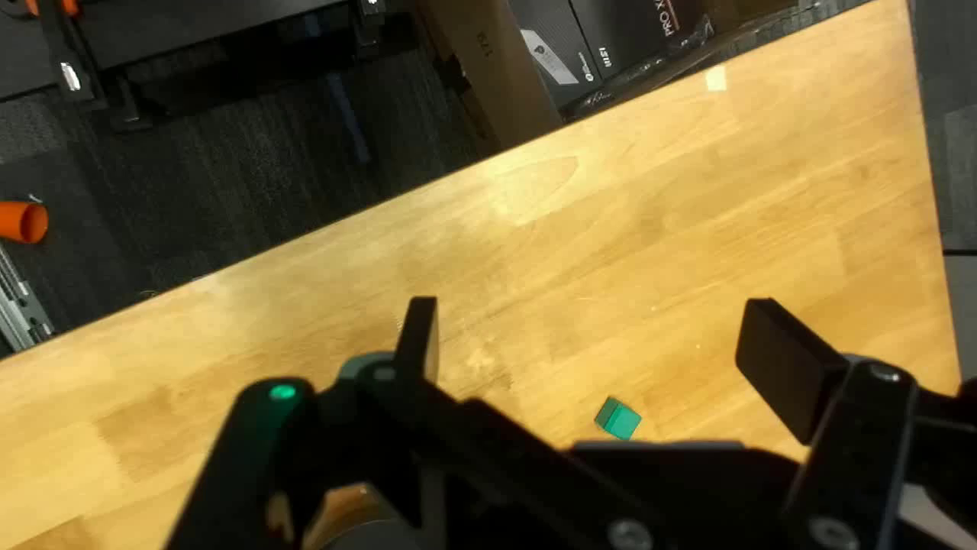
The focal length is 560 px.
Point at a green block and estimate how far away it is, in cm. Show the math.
Position in the image: (620, 421)
Opposite edges: (600, 408), (634, 431)
Size in the image = √((634 − 600)² + (431 − 408)²) = 41 px
Physical size ≈ 4.5 cm
Distance from the camera = focal length × physical size ÷ size in the image = 560 × 4.5 ÷ 41 = 61.5 cm
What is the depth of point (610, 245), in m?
0.580
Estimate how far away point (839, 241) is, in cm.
65.4
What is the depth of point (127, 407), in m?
0.488
